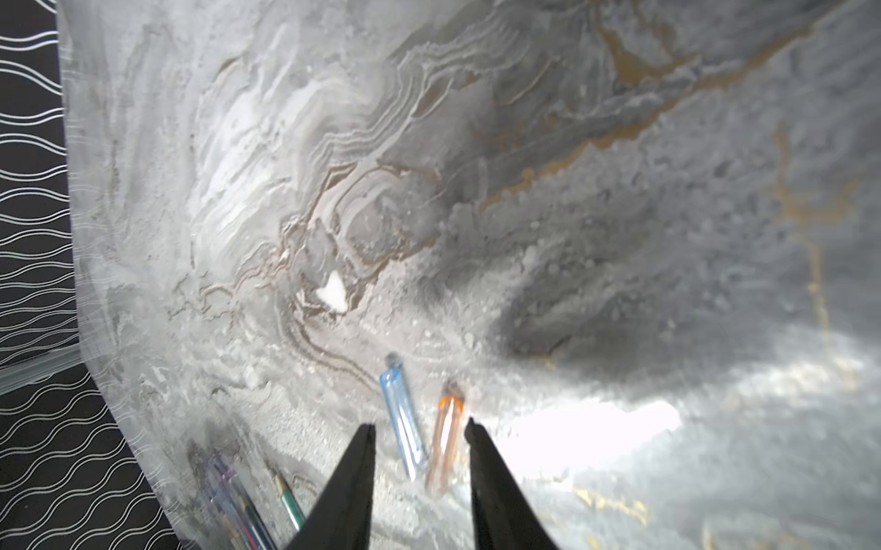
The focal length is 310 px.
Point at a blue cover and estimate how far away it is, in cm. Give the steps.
Location: (402, 419)
Opposite edges: (386, 357), (419, 474)
Span in the image = √((419 - 386)² + (474 - 357)²) = 122 px
Real span ≈ 5.9 cm
Distance = focal length · real span / span in the image = 310 · 5.9 / 122 = 15.0 cm
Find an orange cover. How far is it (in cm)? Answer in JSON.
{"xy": [445, 437], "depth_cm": 13.5}
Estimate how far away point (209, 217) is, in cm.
19.4
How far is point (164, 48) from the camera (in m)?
0.171
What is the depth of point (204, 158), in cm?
17.9
